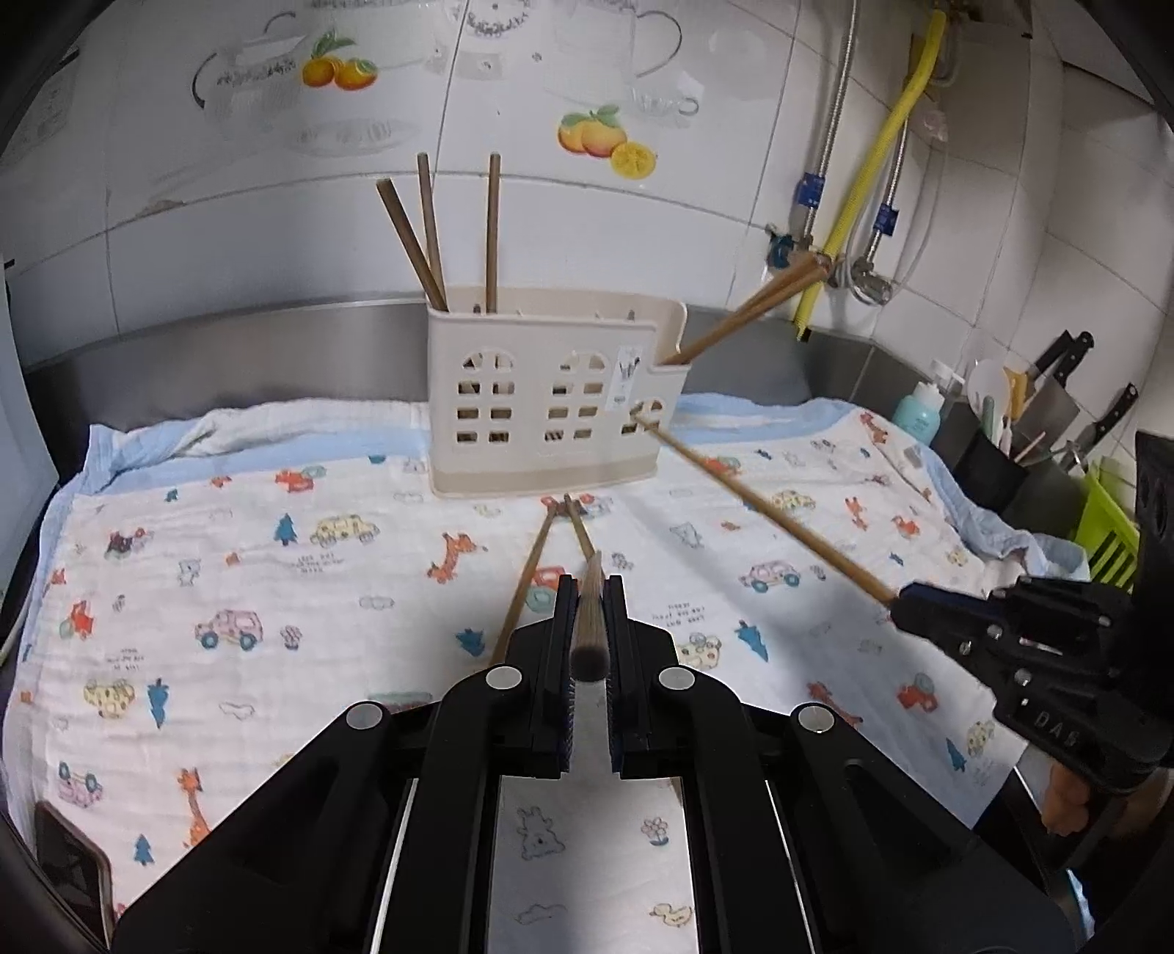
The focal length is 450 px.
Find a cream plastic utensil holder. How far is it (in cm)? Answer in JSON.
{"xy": [536, 385], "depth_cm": 28.8}
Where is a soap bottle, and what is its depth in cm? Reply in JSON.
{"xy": [919, 412], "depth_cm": 48.5}
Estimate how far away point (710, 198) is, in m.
0.392
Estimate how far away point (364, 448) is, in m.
0.346
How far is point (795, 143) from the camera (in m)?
0.369
